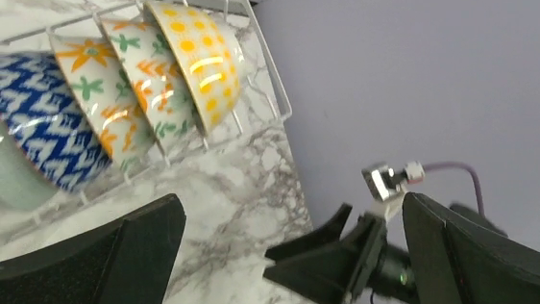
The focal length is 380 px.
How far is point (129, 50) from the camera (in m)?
0.26
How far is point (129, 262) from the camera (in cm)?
10.4
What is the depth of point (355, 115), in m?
0.72
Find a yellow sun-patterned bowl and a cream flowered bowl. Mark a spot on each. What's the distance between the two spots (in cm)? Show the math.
Yellow sun-patterned bowl: at (206, 48), depth ≈ 28.4 cm
Cream flowered bowl: at (92, 71), depth ≈ 25.7 cm
Offset in the image plane ≈ 7.5 cm
Depth offset = 28.4 − 25.7 = 2.7 cm
Total distance = √(offset in the image plane² + depth offset²) = √(7.5² + 2.7²) = 8.0 cm
